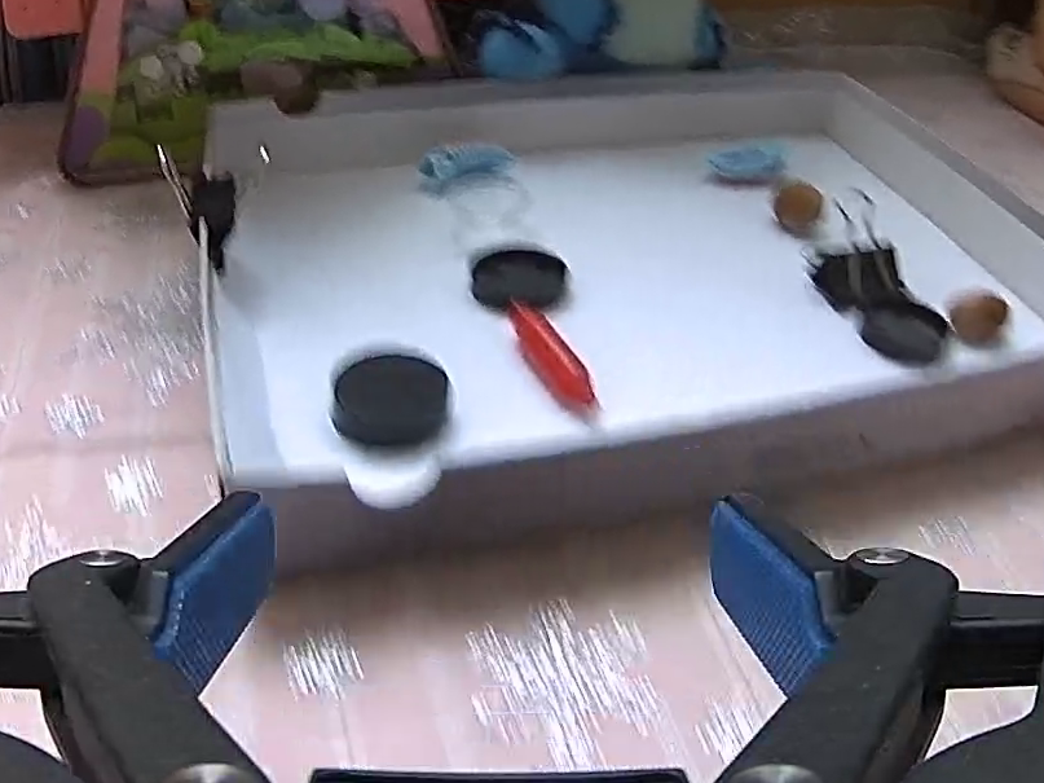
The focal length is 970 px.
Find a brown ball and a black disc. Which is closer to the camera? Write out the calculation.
Brown ball: pixel (974, 316), depth: about 31.1 cm
Black disc: pixel (386, 397), depth: about 26.1 cm
Compare the depths: 26.1 < 31.1
Answer: black disc
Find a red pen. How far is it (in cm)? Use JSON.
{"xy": [543, 351], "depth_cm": 28.6}
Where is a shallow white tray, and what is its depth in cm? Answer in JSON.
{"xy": [731, 379], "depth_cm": 29.5}
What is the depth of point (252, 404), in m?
0.259
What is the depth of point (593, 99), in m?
0.426
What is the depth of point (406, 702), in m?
0.194
